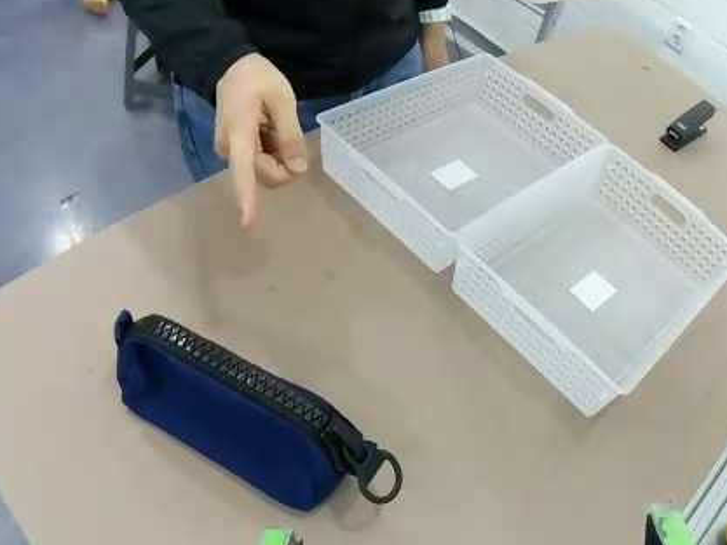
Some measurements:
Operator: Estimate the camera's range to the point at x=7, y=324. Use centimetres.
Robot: 54.8 centimetres
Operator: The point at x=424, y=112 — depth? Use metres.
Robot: 0.780 metres
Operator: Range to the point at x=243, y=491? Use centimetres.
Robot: 48.2 centimetres
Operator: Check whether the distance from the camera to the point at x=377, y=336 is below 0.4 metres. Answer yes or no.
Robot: no
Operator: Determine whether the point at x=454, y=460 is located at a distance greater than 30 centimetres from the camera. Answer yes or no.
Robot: yes
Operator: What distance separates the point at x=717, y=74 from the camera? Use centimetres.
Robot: 180.9 centimetres
